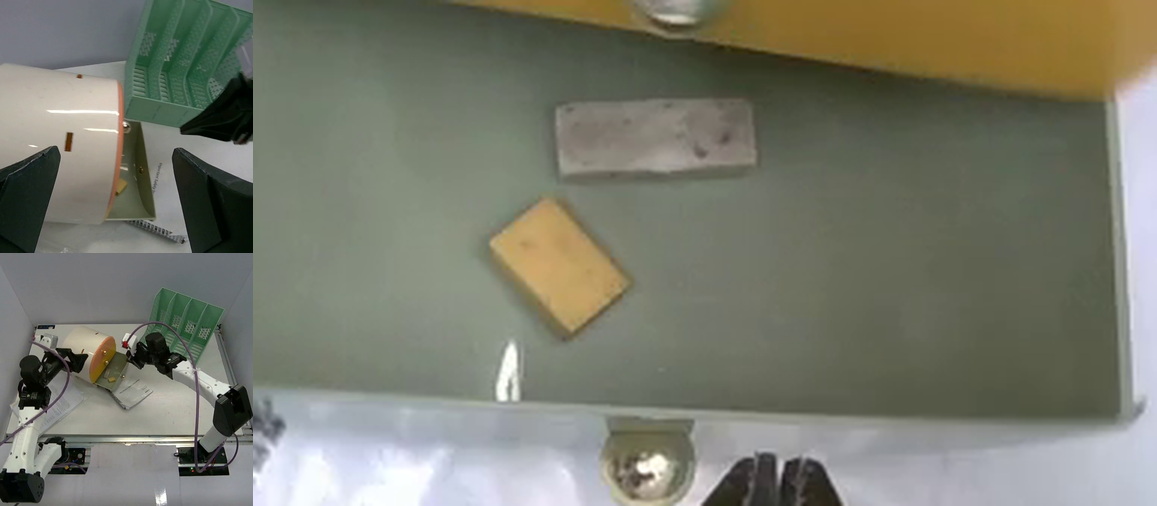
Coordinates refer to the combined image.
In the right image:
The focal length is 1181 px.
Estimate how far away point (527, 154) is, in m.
0.326
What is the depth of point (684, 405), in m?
0.331
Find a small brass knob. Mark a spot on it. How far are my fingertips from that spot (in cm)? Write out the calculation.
Where the fingertips would meet: at (777, 489), depth: about 14.9 cm
Small brass knob: at (648, 471), depth: about 28.9 cm
Ahead = object depth - fingertip depth = 28.9 - 14.9 = 14.0 cm
Right of the fingertips: about -3.8 cm
Down from the fingertips: about 1.1 cm
Total distance = sqrt(ahead^2 + right^2 + down^2) = sqrt(14.0^2 + (-3.8)^2 + 1.1^2) = 14.5 cm
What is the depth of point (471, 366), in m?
0.313
